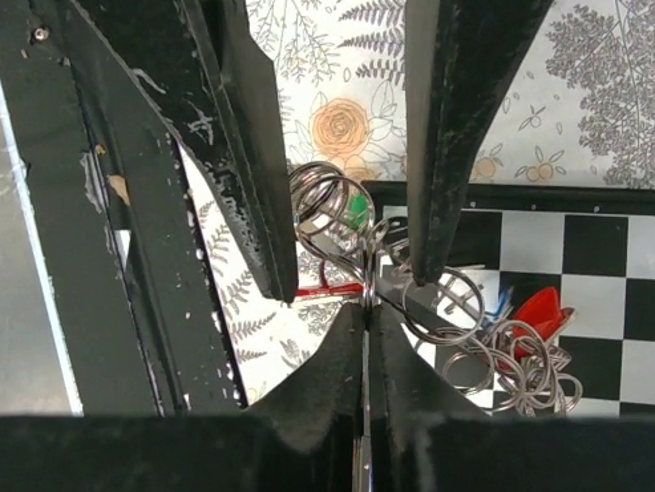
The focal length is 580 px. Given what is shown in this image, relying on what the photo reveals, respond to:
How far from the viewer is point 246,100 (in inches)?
4.03

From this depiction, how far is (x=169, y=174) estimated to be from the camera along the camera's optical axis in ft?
1.352

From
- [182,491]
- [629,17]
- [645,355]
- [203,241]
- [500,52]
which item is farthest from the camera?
[203,241]

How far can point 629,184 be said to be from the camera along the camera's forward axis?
0.335m

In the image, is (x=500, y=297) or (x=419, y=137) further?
(x=500, y=297)

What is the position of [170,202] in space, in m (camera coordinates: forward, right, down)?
(0.412, -0.109, -0.030)

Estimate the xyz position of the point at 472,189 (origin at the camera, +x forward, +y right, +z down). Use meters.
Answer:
(0.342, 0.088, -0.034)

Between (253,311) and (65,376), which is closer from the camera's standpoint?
(253,311)

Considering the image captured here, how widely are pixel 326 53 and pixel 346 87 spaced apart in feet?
0.088

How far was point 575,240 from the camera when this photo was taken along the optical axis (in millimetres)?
324

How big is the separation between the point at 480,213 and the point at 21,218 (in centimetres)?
33.3

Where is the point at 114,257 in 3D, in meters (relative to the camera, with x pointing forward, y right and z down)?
(0.420, -0.150, 0.008)

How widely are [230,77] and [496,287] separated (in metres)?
0.271

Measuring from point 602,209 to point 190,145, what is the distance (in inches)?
11.20

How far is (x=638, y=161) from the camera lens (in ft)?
1.094

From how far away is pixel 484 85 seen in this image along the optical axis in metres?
0.091

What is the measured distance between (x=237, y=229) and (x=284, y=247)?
0.039 ft

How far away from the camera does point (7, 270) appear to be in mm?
444

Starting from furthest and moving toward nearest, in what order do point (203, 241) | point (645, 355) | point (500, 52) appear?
point (203, 241), point (645, 355), point (500, 52)

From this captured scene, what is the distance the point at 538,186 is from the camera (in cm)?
33.1

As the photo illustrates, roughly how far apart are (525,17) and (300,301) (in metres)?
0.302

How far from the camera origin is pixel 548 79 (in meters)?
0.347

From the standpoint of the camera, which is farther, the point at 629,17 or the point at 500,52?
the point at 629,17
